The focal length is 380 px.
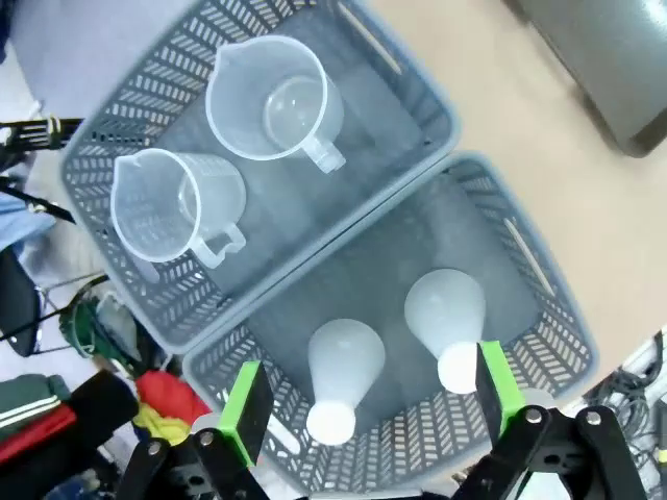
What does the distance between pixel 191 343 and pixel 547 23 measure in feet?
1.560

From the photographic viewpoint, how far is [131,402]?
47.60 inches

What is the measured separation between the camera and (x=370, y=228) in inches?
15.08

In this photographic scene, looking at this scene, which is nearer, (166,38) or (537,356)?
(166,38)

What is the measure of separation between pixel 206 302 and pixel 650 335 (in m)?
0.552

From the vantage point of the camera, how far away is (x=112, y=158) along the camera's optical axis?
1.156ft

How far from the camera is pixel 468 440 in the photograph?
302mm

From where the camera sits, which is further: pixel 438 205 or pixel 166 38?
pixel 438 205

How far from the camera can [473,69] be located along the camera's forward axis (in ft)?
1.101

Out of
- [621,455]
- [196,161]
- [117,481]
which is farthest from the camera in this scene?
[117,481]

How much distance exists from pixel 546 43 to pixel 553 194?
16.4cm

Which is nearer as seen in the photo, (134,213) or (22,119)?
(134,213)

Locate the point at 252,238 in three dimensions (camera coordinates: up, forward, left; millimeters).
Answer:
(19, 402, 90)

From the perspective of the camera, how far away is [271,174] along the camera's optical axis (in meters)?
0.385

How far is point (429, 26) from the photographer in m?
0.331

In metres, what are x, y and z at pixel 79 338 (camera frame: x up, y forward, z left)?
(-0.346, 1.313, 1.076)

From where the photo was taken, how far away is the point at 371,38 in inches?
10.94

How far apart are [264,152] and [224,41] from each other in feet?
0.415

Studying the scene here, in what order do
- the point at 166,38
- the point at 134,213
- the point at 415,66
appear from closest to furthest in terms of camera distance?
the point at 415,66, the point at 166,38, the point at 134,213

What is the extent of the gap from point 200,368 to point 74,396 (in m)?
1.069

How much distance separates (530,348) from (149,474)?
0.373 metres

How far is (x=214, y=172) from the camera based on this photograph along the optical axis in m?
0.325

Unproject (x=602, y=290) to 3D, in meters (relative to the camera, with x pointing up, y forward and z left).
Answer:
(-0.040, 0.361, -0.309)
